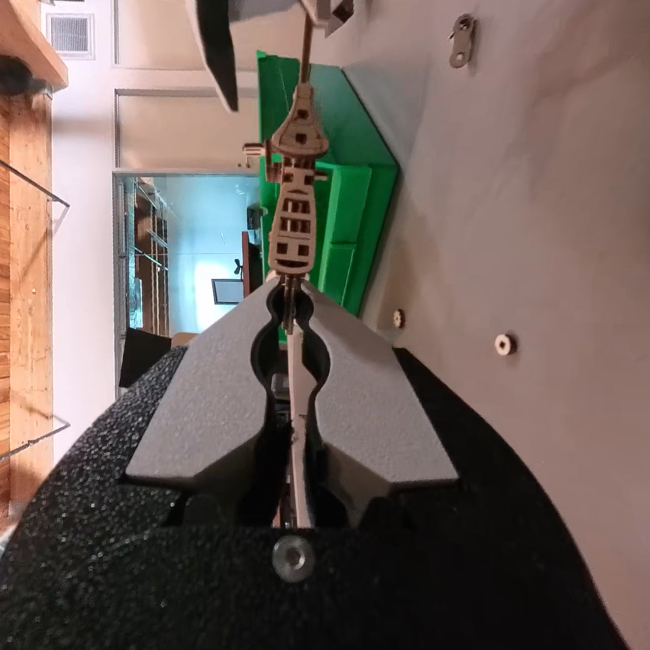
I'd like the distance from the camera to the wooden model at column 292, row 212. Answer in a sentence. The wooden model at column 292, row 212 is at a depth of 10.4cm.
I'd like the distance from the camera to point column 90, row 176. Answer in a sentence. Point column 90, row 176 is at a depth of 357.7cm.
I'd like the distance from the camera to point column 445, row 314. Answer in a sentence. Point column 445, row 314 is at a depth of 20.9cm.
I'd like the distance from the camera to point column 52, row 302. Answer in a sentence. Point column 52, row 302 is at a depth of 347.3cm.
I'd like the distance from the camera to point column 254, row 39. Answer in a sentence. Point column 254, row 39 is at a depth of 399.3cm.
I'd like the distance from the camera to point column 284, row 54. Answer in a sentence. Point column 284, row 54 is at a depth of 402.9cm.
